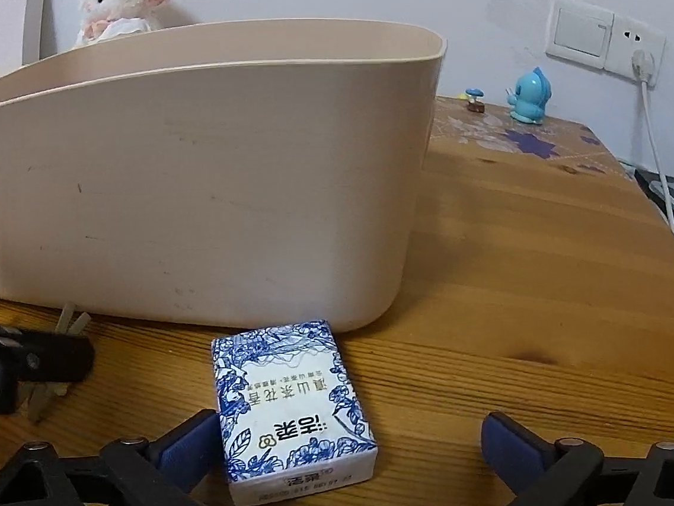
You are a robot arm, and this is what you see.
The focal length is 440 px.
> To pass between the blue-and-white tissue pack and the wall socket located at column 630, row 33 without going around either, which side of the wall socket should the fingers skim past, left or right?
Left
> When adding a border on one side to centre the wall socket, which side is left without a border, left or right?
Left
> If this shot were printed on clear film and looked at from the front, would the blue-and-white tissue pack appear on the right or left of the blue figurine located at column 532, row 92?
Left
> To centre the blue figurine in the shot, which way should the camera pan, right or left?
Right
